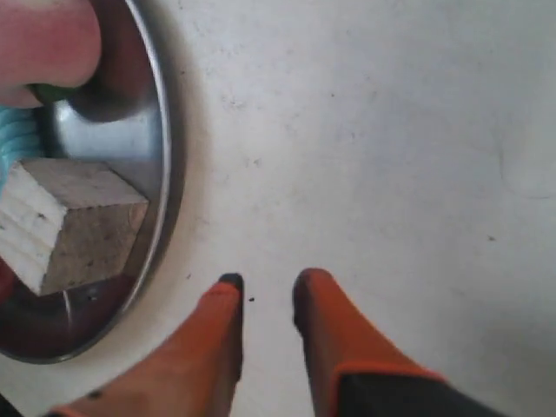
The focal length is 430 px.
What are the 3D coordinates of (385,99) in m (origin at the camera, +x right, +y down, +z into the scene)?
(0.044, -0.037, 0.173)

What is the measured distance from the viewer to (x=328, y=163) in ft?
0.607

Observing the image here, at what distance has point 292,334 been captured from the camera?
0.198m

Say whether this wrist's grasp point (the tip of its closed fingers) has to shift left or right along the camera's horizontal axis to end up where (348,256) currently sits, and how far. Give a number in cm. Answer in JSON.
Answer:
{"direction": "right", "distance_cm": 3.1}

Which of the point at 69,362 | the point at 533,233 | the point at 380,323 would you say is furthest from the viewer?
the point at 69,362

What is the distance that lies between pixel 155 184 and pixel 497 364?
0.177m

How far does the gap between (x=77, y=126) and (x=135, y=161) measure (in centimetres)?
5.3

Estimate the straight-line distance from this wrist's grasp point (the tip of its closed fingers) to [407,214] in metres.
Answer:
0.075

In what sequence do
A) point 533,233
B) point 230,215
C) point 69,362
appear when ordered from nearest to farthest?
point 533,233, point 230,215, point 69,362

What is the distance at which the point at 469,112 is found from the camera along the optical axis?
15.8 cm

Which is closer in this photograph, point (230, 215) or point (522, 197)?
point (522, 197)

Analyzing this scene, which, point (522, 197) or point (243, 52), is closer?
point (522, 197)

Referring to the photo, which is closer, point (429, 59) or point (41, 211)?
point (429, 59)

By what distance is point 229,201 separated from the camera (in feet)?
0.693

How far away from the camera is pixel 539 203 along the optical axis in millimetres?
149

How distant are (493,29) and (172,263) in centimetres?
18.2

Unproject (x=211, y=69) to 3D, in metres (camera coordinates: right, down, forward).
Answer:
(-0.032, -0.061, 0.214)

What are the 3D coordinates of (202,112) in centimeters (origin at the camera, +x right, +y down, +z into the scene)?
(-3.7, -4.0, 21.7)

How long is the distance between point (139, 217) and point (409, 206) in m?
0.143

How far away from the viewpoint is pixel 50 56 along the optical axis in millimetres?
220

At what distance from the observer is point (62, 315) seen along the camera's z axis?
272mm

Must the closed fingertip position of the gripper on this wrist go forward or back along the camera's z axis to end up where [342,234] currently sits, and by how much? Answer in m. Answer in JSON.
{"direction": "forward", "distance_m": 0.063}

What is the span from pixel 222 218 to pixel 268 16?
0.321 feet

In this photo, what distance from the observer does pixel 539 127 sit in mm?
148

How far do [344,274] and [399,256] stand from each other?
0.025 m

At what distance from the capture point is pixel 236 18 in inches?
8.12

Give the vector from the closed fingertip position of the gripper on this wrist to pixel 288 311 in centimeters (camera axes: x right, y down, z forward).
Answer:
(0.6, 2.4, 7.8)
